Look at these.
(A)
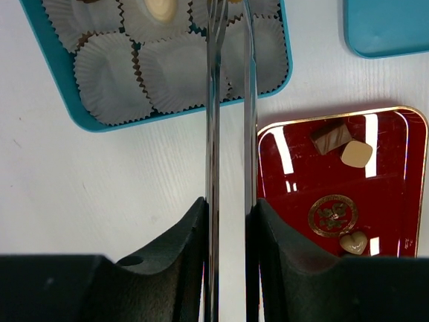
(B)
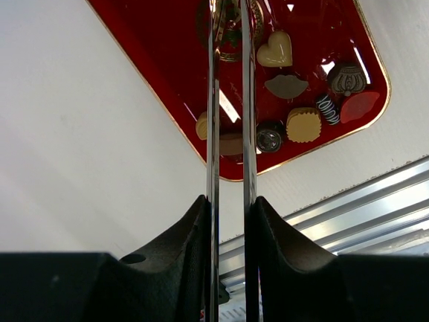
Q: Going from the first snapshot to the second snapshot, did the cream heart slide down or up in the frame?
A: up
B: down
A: A: up
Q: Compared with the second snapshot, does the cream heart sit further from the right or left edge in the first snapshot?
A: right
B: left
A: B: left
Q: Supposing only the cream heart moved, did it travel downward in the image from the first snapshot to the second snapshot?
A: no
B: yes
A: A: no
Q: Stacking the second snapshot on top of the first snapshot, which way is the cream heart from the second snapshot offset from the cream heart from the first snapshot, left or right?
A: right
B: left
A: B: left
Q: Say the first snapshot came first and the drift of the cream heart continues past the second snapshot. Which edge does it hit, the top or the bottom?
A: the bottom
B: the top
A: B: the top
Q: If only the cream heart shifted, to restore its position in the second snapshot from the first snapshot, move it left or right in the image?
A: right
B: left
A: B: left
